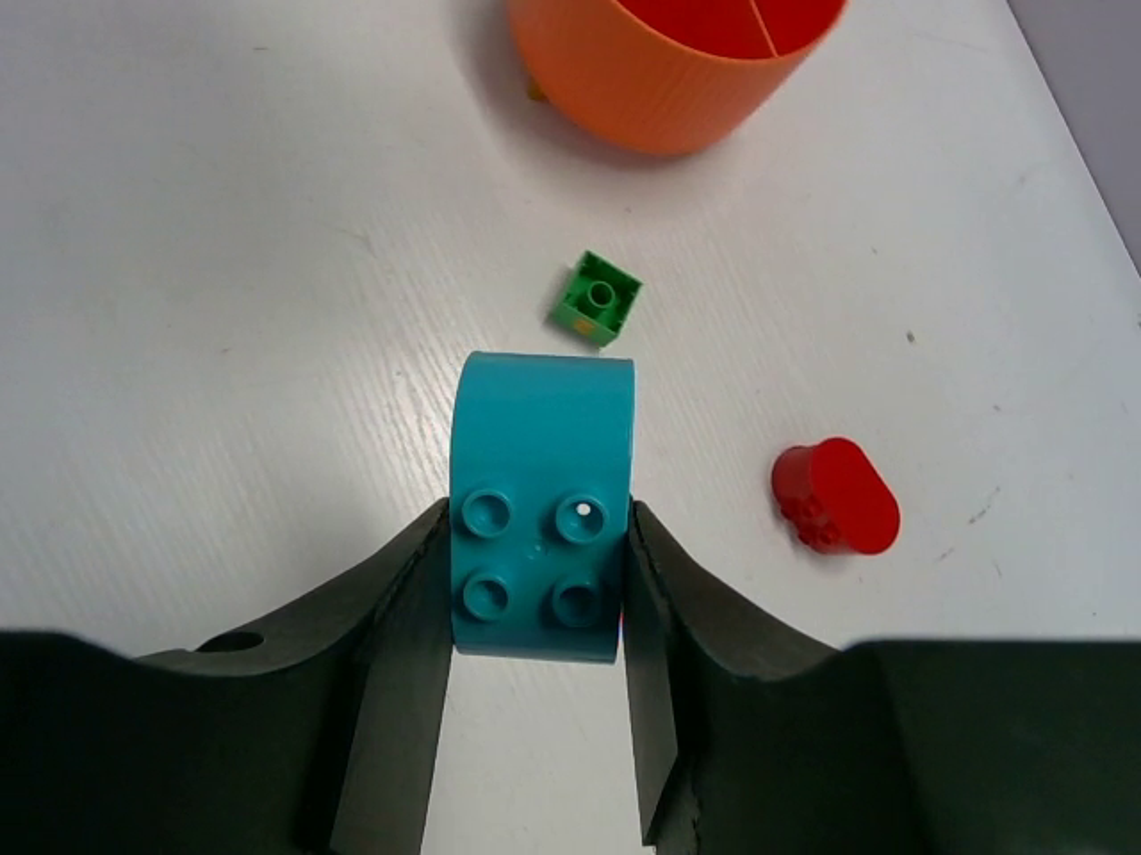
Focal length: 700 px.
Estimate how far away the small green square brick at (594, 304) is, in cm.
33.6
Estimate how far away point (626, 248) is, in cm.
36.3
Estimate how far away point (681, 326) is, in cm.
36.5
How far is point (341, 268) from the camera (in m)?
0.315
